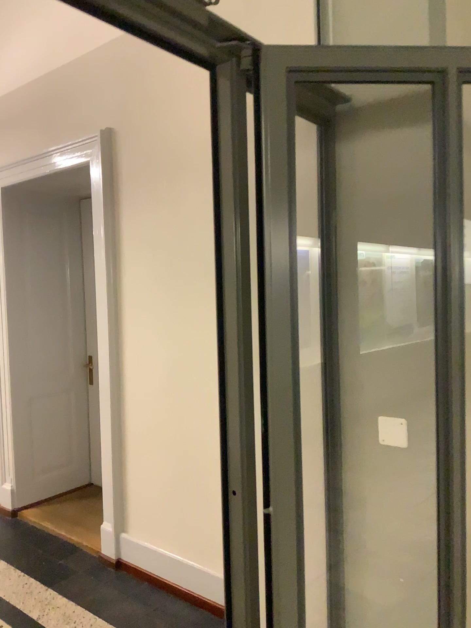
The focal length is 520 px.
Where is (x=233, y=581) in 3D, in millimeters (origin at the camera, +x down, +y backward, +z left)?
(666, -1265, 3)

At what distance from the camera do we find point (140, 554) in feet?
9.63

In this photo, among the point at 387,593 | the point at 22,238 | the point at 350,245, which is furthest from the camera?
the point at 22,238

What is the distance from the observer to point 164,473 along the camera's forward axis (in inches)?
111

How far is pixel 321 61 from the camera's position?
108 centimetres

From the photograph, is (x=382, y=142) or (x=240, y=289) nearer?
(x=240, y=289)

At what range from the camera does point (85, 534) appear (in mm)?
3361

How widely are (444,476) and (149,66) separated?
2.47 m

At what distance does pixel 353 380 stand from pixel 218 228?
1.55 ft

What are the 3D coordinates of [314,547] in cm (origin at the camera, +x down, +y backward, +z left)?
(53, -115, -18)

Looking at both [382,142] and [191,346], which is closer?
[382,142]

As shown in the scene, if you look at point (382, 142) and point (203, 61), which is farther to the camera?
point (382, 142)

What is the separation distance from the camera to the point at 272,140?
3.63ft

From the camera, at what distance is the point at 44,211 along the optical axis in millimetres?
3967

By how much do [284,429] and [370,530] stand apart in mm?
670

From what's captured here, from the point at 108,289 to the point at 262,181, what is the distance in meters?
2.04

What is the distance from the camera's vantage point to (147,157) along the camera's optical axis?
2.81m

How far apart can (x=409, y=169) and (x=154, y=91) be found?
5.70 feet

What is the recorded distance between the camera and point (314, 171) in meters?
1.14

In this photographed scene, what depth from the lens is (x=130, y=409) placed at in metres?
2.97

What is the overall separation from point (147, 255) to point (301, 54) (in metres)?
1.87

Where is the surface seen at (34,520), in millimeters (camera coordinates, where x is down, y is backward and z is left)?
(1477, -3611, 1388)

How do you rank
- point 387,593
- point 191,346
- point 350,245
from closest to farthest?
1. point 350,245
2. point 387,593
3. point 191,346
